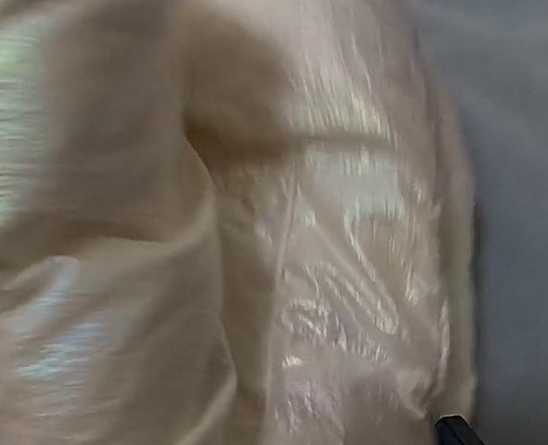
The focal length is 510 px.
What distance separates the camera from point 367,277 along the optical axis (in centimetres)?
10.8

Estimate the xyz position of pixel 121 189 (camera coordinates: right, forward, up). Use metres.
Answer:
(-0.026, 0.087, 0.006)

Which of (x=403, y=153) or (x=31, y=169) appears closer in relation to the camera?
(x=31, y=169)

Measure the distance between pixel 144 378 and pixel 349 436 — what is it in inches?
1.64

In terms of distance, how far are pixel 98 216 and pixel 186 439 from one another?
0.04 meters

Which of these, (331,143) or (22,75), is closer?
(22,75)

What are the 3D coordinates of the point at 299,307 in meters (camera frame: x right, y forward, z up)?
(0.005, 0.106, -0.018)

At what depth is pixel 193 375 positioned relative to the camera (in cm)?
8.9

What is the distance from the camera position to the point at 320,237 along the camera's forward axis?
0.367 ft

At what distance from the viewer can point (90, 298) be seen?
3.08 inches

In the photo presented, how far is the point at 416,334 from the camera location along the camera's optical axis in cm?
10.3

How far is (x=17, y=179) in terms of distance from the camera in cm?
7.6

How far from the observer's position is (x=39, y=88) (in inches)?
3.03

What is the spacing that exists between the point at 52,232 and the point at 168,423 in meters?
0.04

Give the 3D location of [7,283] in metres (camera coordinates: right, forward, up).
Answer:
(-0.044, 0.077, -0.010)

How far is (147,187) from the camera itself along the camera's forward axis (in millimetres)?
91

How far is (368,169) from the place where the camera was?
0.12m

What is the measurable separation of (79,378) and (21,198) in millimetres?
31

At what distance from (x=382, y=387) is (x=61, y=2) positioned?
0.09 meters
